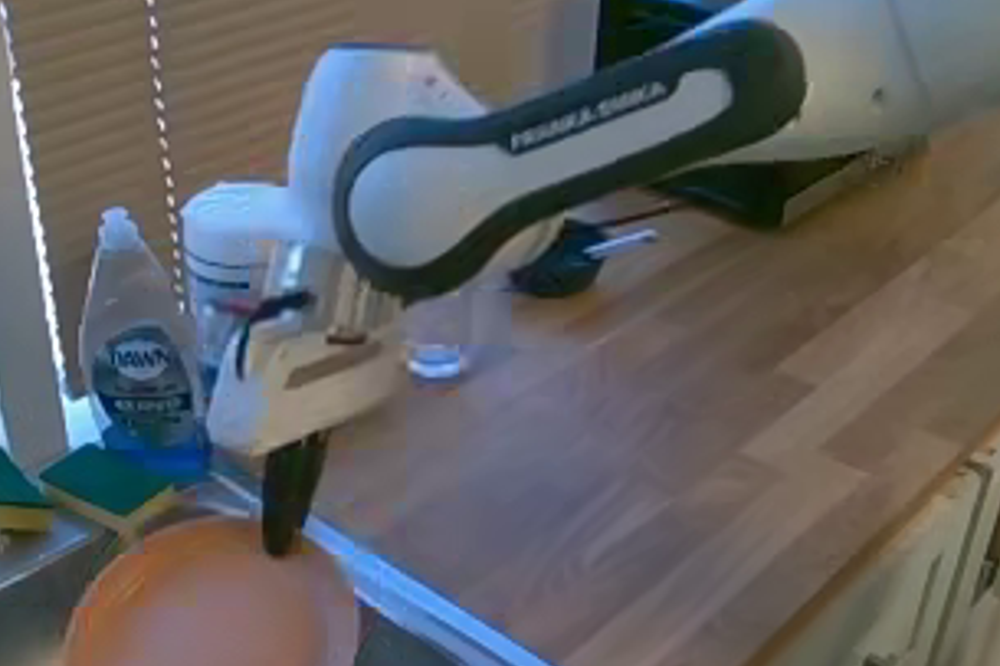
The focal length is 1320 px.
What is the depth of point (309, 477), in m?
0.917
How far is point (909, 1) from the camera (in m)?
0.661
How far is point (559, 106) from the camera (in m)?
0.692
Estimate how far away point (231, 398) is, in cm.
81.4
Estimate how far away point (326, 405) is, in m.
0.888
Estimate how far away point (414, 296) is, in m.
0.740
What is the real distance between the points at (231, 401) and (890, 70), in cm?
41.5
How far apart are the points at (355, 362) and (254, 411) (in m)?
0.125
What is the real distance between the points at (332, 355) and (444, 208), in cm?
20.1
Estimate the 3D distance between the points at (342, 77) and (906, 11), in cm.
32.2
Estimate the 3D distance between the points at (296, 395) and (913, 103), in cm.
39.6
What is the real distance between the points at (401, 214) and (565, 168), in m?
0.090
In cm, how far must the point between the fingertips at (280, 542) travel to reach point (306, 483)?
5.1
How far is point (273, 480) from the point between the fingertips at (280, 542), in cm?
5.3
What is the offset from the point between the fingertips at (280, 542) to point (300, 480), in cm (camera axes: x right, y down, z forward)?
1.5, -4.7, -2.9
